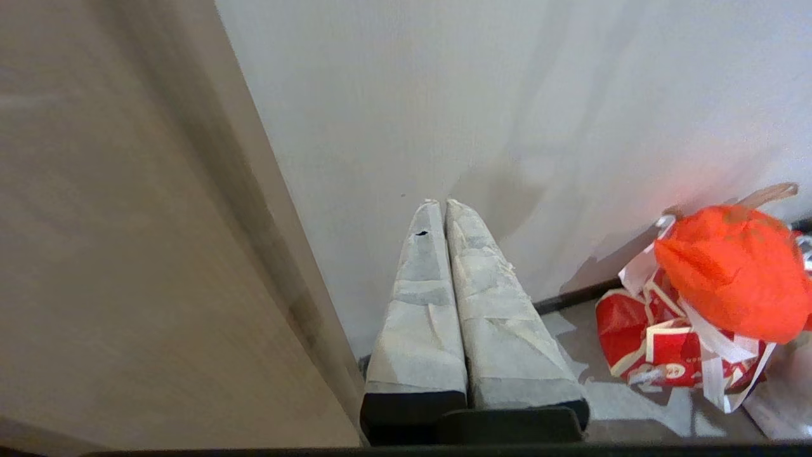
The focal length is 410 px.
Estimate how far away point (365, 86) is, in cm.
33.3
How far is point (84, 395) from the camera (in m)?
0.252
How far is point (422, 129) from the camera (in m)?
0.384
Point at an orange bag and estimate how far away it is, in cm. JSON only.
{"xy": [728, 254], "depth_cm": 53.0}
